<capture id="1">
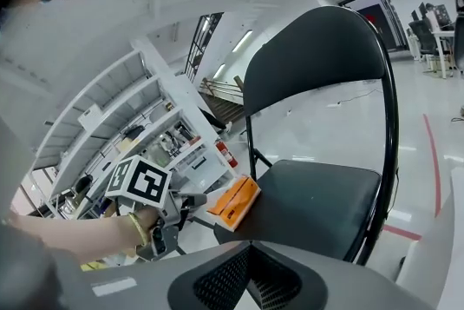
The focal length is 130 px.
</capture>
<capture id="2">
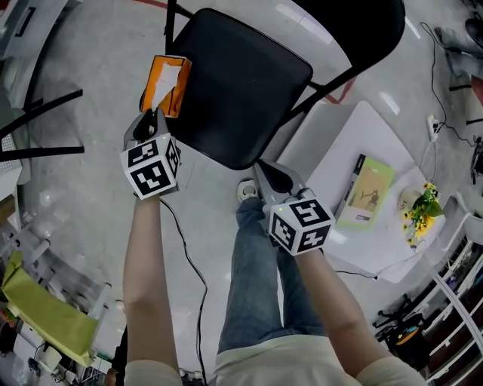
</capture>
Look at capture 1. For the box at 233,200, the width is 9 cm.
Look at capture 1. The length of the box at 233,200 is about 15 cm.
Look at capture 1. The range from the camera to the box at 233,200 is 36 cm.
